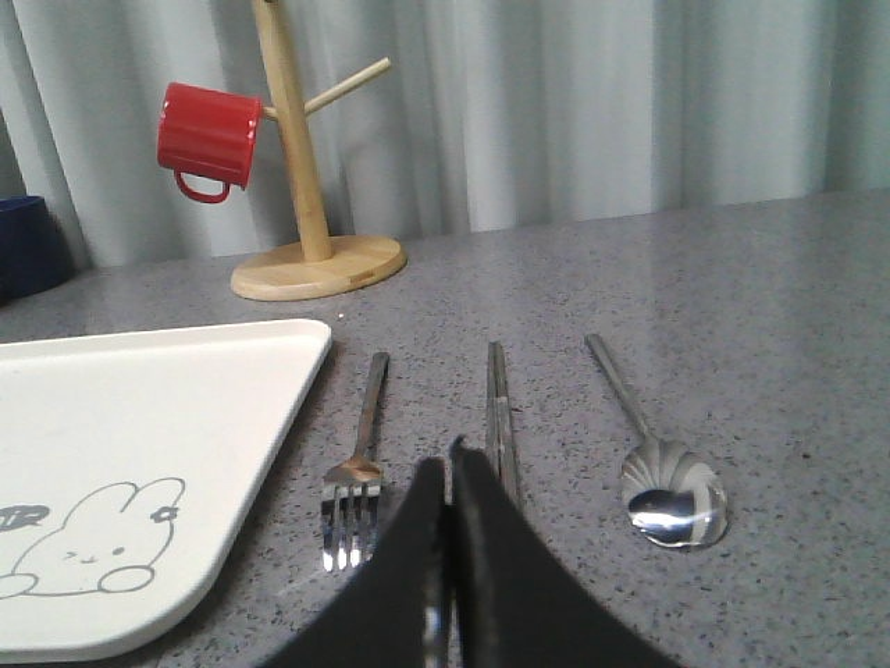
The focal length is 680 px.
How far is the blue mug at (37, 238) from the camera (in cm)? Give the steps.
Real size ~ 8.6 cm
Edges: (37, 196), (37, 291)
Size in the image = 291 - 196 = 95 px
Depth = focal length * real size / size in the image = 680 * 8.6 / 95 = 61.6 cm
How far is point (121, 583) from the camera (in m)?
0.253
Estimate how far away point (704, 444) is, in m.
0.296
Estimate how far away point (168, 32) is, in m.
0.618
